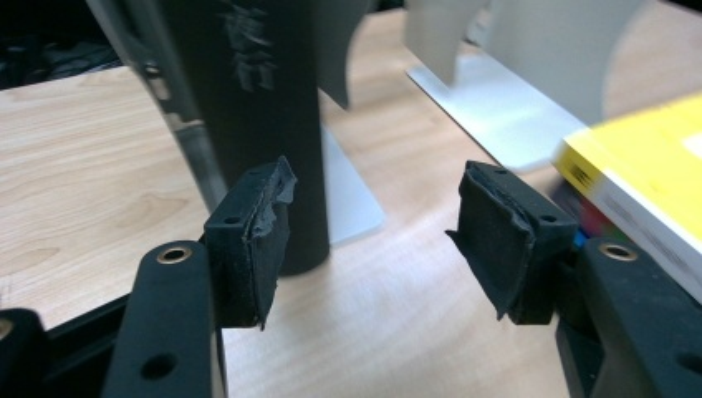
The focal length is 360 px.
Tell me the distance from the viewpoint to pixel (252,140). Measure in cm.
11.0 cm
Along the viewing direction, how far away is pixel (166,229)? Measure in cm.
19.4 cm
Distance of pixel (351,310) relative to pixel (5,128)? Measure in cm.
27.6 cm
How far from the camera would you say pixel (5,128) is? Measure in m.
0.250 m
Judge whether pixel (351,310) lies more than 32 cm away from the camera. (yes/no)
no
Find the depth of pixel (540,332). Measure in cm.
15.9 cm
